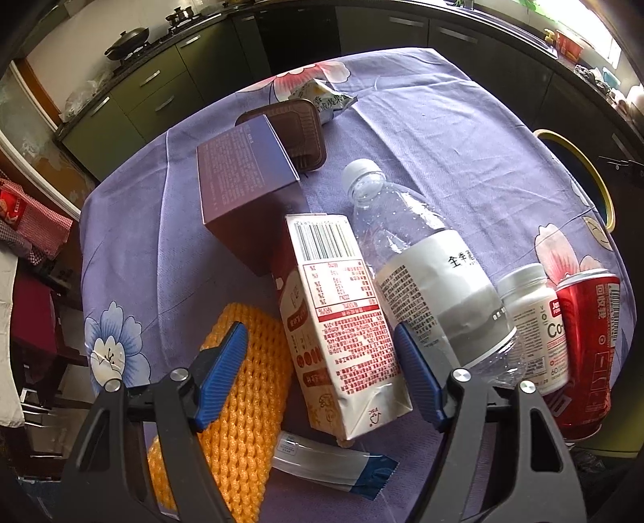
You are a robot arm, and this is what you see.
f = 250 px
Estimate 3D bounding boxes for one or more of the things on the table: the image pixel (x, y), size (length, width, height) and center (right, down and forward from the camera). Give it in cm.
- red white carton: [352, 384], [10.5, 4.8, 6.3], [0.6, 3.6, 12.9] cm

